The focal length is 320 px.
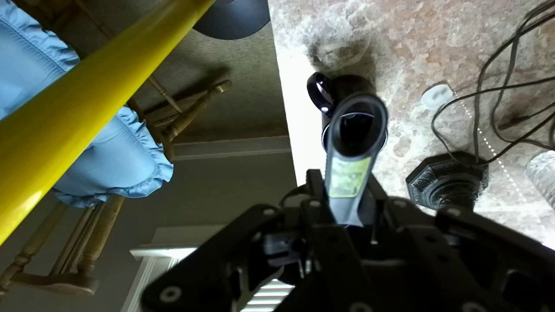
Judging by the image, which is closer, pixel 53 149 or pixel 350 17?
pixel 53 149

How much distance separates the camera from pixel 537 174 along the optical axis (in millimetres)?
509

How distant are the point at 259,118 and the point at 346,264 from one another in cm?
112.2

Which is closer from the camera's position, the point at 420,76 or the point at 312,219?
the point at 312,219

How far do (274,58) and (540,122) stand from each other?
2.451ft

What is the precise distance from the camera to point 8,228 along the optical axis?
0.231 metres

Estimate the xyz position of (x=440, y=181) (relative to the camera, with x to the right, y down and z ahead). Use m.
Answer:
(0.263, 0.039, 0.522)

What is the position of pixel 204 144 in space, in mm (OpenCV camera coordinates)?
(-302, -54, 1275)

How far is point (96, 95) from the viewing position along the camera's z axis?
0.329 metres

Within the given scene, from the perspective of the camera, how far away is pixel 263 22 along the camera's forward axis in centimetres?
91.6

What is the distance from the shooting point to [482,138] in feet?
1.634

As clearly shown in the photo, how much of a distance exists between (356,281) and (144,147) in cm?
70.2

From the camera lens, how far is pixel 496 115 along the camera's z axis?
0.469 m

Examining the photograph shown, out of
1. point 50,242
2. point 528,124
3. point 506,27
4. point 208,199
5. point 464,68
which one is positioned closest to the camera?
point 506,27

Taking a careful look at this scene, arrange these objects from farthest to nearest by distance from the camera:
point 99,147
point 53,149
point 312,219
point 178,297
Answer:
1. point 99,147
2. point 53,149
3. point 312,219
4. point 178,297

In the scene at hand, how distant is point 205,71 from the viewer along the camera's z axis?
3.520ft

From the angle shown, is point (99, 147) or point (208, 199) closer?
point (99, 147)

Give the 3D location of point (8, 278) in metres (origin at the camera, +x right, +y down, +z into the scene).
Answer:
(-0.635, 0.285, 0.746)

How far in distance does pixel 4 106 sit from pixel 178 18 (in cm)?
47.2

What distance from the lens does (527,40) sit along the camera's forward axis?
15.62 inches

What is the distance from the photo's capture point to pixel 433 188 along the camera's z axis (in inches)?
20.92

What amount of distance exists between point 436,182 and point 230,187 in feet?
2.287

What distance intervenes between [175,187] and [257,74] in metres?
0.483
